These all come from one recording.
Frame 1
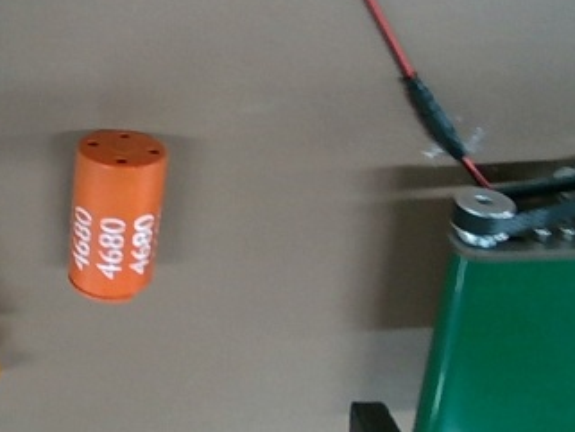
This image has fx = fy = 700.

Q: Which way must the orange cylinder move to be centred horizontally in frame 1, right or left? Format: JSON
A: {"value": "right"}
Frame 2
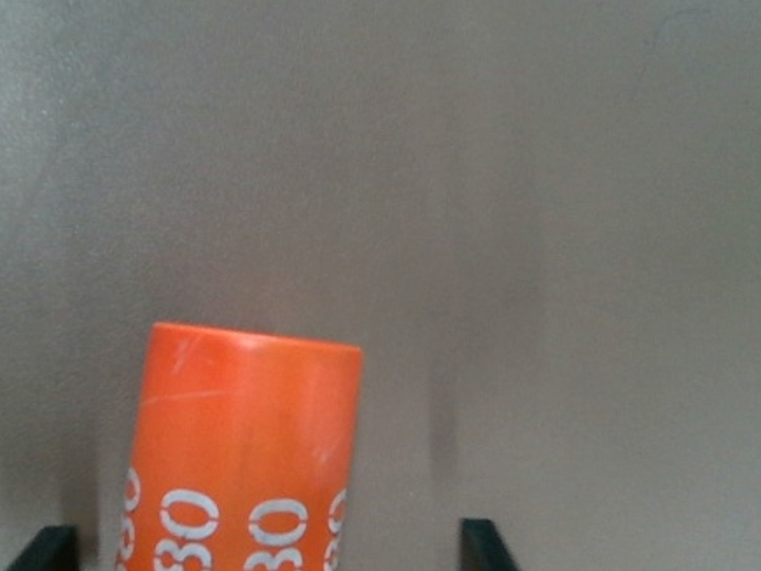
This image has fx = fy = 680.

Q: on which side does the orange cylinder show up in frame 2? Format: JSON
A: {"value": "left"}
